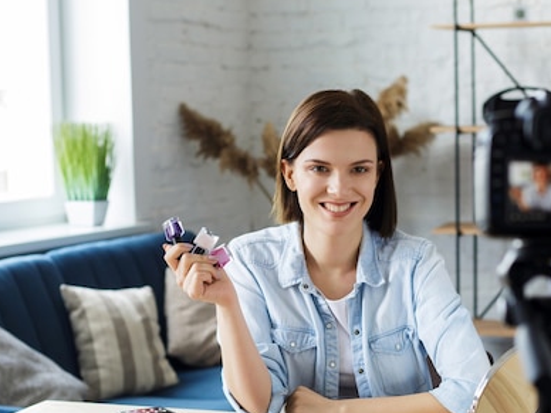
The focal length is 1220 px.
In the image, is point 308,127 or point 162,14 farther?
point 162,14

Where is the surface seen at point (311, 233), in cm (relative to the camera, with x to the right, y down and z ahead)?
(7, 5, 247)

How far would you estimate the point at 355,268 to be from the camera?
245cm

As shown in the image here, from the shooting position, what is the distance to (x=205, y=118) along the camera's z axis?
16.5ft

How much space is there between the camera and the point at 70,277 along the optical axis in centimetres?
392

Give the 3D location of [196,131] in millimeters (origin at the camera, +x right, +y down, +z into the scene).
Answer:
(-319, -305, 4983)

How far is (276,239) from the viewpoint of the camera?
8.18 feet

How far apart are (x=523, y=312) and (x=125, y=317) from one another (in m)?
2.83

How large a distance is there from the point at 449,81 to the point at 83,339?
224 cm

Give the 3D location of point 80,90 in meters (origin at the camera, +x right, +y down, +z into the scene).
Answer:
(-0.75, -0.44, 4.71)

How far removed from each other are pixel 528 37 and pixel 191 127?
147cm

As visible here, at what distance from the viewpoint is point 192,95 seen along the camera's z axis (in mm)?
5093

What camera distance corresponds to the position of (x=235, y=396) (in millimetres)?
2258

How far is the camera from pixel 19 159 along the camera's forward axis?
14.8ft

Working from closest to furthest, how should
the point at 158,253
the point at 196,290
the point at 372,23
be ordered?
the point at 196,290 → the point at 158,253 → the point at 372,23

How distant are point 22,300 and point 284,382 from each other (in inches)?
58.0

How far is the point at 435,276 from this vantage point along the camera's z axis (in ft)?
7.83

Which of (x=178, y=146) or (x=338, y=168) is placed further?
(x=178, y=146)

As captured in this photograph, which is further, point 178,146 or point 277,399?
point 178,146

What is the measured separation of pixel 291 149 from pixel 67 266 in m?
1.65

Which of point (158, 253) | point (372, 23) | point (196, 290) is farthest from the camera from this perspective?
point (372, 23)

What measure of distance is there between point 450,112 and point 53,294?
2.18 m

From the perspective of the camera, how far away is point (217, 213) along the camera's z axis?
5.35 m
